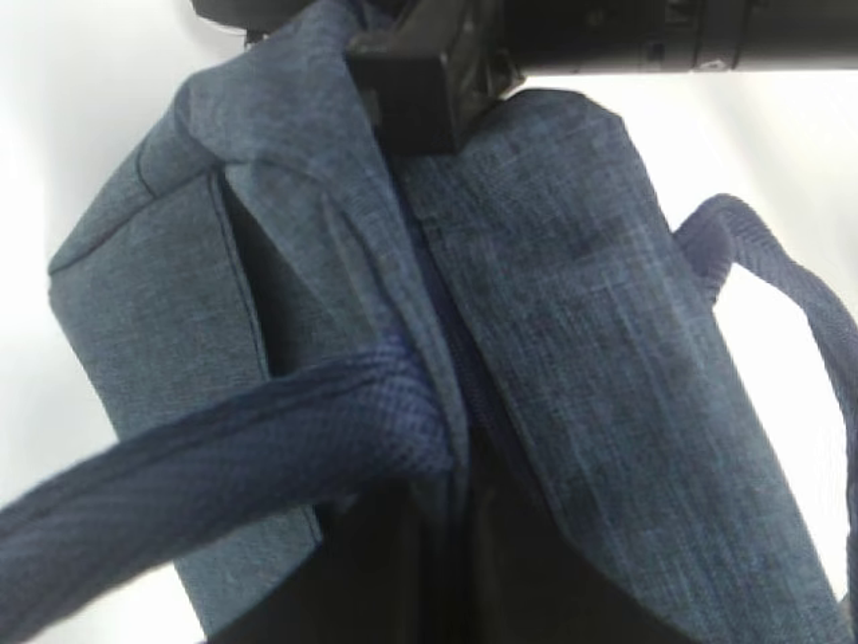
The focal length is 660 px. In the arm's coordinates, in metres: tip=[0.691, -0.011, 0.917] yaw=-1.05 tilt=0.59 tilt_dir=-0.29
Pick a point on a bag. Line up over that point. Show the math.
Bag: pixel (426, 401)
Where the gripper would land: (268, 390)
Gap right in the image: about -0.015 m (as if seen from straight overhead; perspective puts the point's pixel right of the landing spot)
Gap up in the image: about 0.017 m
Image right, in the arm's axes = (cos(yaw), sin(yaw)) = (cos(-1.05), sin(-1.05)) = (0.498, -0.867)
Image up, in the arm's axes = (-sin(yaw), cos(yaw)) = (0.867, 0.498)
Move = gap right * image right + gap up * image up = -0.015 * (0.498, -0.867) + 0.017 * (0.867, 0.498) = (0.007, 0.021) m
Target = tip + move = (0.691, -0.011) + (0.007, 0.021) = (0.698, 0.010) m
Distance to move = sqrt(0.007^2 + 0.021^2) = 0.022 m
Lined up to begin with (within 0.02 m)? 0.022 >= 0.02, so no
